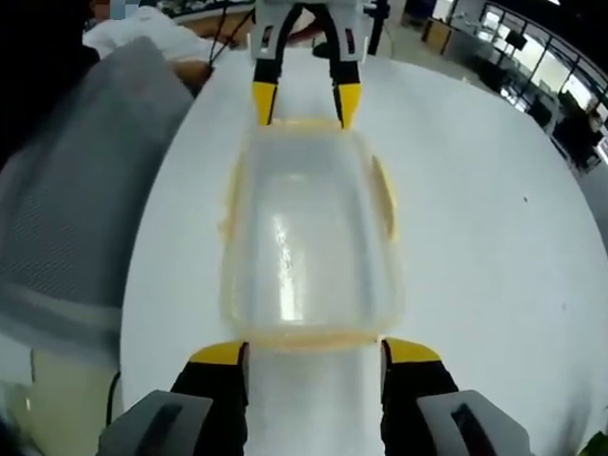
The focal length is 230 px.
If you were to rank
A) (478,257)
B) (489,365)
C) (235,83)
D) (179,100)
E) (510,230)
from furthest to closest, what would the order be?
(235,83), (179,100), (510,230), (478,257), (489,365)

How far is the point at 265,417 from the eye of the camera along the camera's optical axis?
14.4cm

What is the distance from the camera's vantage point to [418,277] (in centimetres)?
21.0

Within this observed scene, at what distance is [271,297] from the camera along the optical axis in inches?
7.72

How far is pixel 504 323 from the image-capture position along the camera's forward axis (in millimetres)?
183

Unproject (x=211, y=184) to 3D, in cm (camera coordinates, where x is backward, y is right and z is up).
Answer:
(-25.3, -10.7, 5.0)

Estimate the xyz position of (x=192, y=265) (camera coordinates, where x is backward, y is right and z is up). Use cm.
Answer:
(-20.6, -10.7, -3.6)

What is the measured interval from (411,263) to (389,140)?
0.616 ft

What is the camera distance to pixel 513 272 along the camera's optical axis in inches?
8.46

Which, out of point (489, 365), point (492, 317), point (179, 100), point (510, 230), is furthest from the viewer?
point (179, 100)

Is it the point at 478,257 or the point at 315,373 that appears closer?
the point at 315,373

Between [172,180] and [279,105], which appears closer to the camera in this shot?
[172,180]

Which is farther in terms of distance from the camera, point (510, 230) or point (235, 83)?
point (235, 83)

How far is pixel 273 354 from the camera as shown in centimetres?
17.3

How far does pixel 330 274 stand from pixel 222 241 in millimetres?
108

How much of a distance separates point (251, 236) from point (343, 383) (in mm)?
157

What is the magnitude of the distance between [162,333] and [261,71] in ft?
0.821

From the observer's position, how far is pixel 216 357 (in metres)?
0.080

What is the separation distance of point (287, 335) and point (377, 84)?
1.564ft

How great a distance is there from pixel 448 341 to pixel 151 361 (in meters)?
0.283

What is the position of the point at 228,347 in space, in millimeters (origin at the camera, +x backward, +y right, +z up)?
(-89, -34, -52)

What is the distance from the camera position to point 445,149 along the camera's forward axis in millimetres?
316

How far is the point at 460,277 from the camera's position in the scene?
21.1cm
